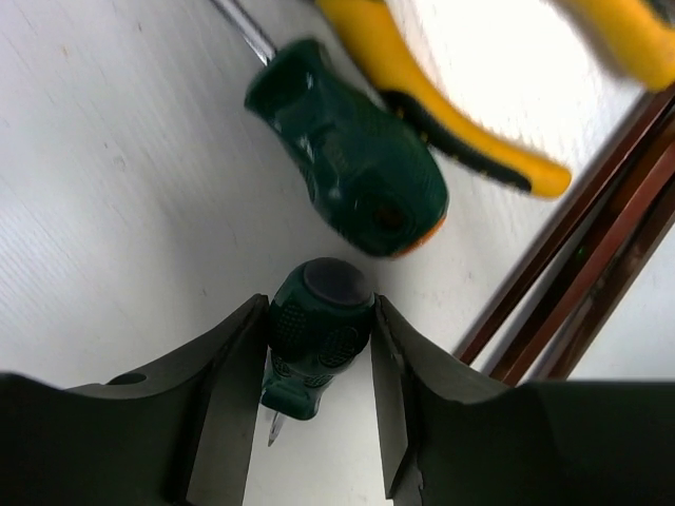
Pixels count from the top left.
[request] How far is the spot at pixel (252, 30) from me, looking through this camera in m?
[reply] Estimated at 0.113 m.
[request] Is the spot at pixel (495, 208) more than 0.2 m from where the picture was taken?
[reply] No
[request] Which one is less deep in the scene, the spot at pixel (192, 483) or the spot at pixel (650, 124)?
[reply] Should be the spot at pixel (192, 483).
